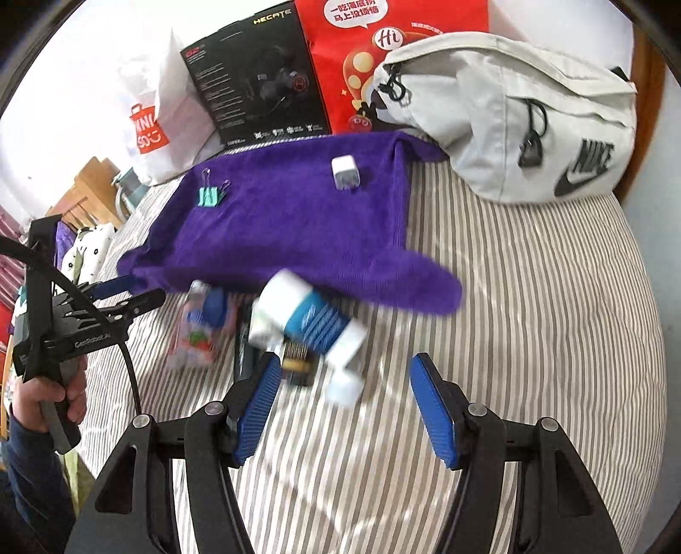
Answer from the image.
(1) please estimate depth for pixel (336,220)
(Unit: centimetres)
Solution: 26.2 cm.
(2) From the viewpoint of this shot, is pixel (318,132) under 80 cm away? (Y/N)
Solution: Y.
(3) distance camera pixel (447,503)
(Unit: centimetres)
Solution: 12.9 cm.
(4) Say which is nearer to the lens: pixel (352,507) or pixel (288,401).
Solution: Pixel (352,507).
(5) For this image, determine the depth of pixel (238,85). (Unit: centimetres)
Solution: 29.2 cm.
(6) What's the distance from my viewpoint to pixel (535,271), in centimetres?
Solution: 20.0 cm.
